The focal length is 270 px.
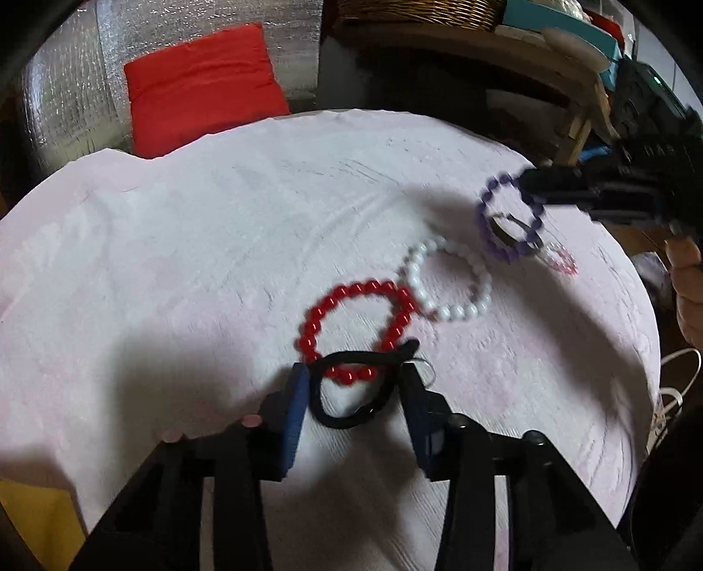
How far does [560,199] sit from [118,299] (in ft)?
1.017

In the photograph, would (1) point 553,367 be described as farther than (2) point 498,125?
No

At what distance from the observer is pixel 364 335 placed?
0.144 m

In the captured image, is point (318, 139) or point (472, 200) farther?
point (318, 139)

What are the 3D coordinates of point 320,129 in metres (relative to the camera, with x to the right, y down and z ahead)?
(-0.048, -0.266, 0.355)

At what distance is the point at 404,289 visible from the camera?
0.530ft

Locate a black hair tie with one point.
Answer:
[347, 421]

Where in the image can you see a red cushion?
[202,88]

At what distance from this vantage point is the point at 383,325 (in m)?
0.148

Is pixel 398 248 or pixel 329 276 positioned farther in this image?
pixel 398 248

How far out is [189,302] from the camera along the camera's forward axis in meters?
0.148

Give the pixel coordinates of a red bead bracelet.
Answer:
(308,325)

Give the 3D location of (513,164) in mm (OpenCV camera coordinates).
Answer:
(283, -240, 363)

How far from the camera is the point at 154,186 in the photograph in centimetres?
25.4

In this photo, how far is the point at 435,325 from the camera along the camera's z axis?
151 millimetres

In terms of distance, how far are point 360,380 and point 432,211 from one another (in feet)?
0.540

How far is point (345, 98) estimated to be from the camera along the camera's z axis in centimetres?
80.5

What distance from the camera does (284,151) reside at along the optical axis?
29.4cm

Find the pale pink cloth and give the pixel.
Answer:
(220,241)

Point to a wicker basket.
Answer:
(418, 9)

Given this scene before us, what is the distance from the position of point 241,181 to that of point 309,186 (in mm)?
77

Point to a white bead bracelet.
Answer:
(452,312)

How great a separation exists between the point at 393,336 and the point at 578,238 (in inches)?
11.78
